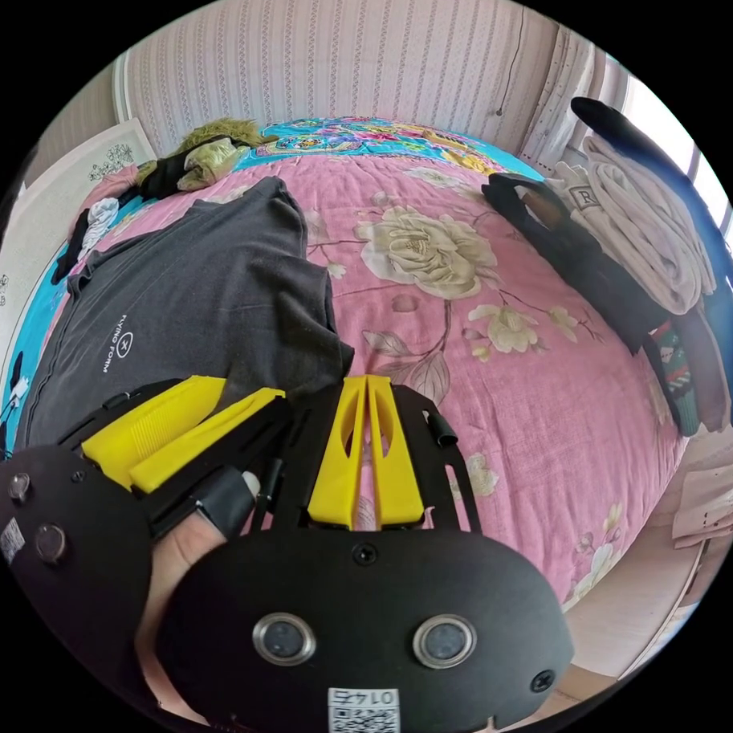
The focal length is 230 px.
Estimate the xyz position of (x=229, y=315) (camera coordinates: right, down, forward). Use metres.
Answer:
(-0.121, -0.047, 0.175)

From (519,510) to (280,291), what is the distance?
0.262m

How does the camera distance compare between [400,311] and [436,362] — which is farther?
[400,311]

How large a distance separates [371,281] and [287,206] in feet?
0.579

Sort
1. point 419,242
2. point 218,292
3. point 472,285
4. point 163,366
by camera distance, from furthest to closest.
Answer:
1. point 419,242
2. point 472,285
3. point 218,292
4. point 163,366

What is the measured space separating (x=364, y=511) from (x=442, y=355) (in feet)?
0.421

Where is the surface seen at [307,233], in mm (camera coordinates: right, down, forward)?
(-70, -163, 243)

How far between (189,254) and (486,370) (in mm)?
346

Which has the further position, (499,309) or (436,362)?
(499,309)

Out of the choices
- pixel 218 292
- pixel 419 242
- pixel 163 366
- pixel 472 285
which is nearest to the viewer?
pixel 163 366

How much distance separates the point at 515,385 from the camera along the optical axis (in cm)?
16.4

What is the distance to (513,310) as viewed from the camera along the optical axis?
201 millimetres

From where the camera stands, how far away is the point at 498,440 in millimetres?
145

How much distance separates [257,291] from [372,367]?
0.425 ft

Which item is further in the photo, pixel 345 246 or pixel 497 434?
pixel 345 246

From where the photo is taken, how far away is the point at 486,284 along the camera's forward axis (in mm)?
216

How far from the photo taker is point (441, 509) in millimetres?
56

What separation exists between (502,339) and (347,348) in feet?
0.461

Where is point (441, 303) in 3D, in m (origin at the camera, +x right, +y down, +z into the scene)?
(0.071, -0.060, 0.201)

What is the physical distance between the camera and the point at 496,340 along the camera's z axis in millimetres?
183

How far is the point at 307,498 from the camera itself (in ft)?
0.195

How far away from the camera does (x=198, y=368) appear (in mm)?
150

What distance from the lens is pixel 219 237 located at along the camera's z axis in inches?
8.78
